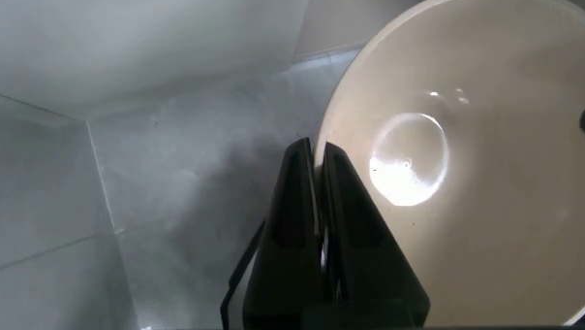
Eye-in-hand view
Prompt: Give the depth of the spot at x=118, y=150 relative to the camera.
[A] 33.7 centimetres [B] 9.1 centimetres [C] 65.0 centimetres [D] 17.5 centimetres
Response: C

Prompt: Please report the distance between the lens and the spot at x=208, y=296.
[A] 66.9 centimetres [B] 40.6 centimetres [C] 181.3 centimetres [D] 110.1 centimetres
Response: A

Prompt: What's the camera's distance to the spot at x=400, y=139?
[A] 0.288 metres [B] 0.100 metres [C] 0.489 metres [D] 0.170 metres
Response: D

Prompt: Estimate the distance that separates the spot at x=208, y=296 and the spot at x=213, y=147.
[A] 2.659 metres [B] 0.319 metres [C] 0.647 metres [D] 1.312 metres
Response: B

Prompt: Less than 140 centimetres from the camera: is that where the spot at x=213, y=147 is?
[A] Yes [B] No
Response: A

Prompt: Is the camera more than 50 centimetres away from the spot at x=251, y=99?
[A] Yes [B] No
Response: A

